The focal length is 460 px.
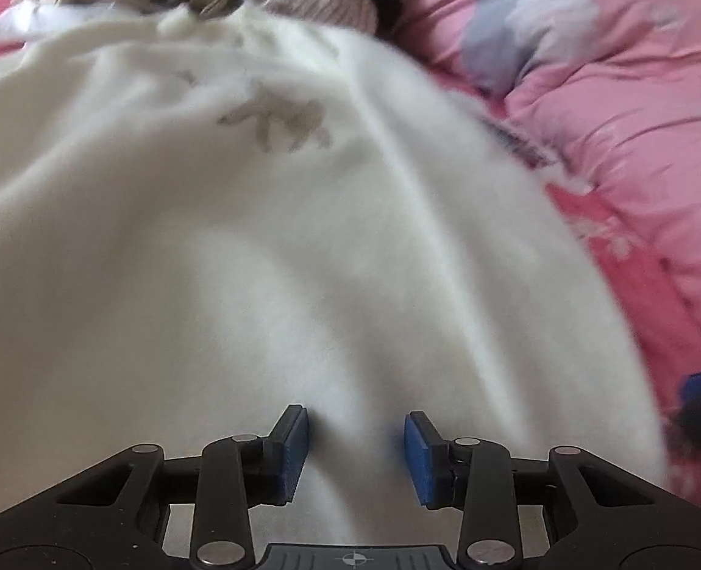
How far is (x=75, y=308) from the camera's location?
16.2 centimetres

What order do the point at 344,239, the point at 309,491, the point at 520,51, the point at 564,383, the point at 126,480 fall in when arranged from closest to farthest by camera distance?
the point at 126,480 → the point at 309,491 → the point at 564,383 → the point at 344,239 → the point at 520,51

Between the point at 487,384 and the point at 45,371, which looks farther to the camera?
the point at 487,384

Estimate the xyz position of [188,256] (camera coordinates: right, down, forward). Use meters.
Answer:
(-0.075, -0.014, 0.201)

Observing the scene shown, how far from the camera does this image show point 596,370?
0.215m

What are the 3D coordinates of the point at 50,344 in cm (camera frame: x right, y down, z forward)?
(-11.7, 2.1, 14.8)

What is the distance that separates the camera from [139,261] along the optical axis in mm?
189

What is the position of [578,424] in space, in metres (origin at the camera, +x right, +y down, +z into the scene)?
(0.107, 0.064, 0.187)

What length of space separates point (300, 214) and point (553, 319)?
0.498 ft

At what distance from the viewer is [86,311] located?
16.3 cm

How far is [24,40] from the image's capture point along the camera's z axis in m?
0.337

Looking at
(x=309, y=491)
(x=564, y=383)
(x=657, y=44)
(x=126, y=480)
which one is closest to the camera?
(x=126, y=480)

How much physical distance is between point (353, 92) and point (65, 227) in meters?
0.289

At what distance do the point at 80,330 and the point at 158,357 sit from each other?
0.035 metres

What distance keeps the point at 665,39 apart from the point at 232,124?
19.71 inches

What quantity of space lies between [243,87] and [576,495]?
1.125ft

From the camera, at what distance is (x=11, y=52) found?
32.1 cm

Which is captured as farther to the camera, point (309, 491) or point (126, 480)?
point (309, 491)

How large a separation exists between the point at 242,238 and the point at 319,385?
0.089 metres

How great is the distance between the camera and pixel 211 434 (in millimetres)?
151

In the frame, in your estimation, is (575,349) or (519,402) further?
(575,349)

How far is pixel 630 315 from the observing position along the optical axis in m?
0.297

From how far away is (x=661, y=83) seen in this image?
39.9 centimetres
